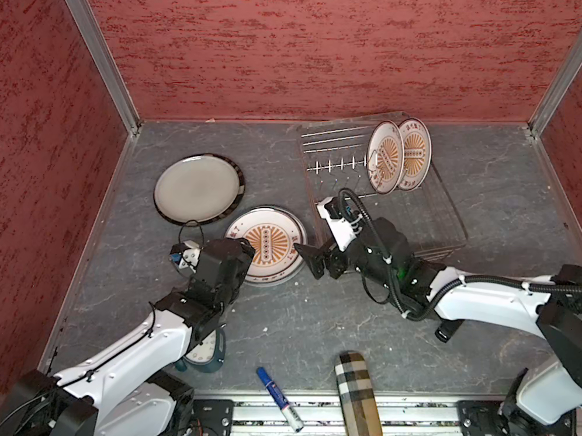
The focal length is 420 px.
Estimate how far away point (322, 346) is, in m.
0.844
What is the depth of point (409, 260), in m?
0.675
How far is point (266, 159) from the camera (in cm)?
116.3
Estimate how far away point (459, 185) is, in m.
1.114
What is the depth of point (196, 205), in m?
1.028
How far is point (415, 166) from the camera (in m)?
1.031
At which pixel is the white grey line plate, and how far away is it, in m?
(201, 188), 1.057 m
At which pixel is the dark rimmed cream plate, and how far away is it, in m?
(194, 189), 1.056 m
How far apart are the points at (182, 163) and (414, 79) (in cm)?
66.4
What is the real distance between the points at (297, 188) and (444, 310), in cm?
55.3
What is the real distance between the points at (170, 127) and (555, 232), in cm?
106.8
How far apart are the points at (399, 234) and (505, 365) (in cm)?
41.2
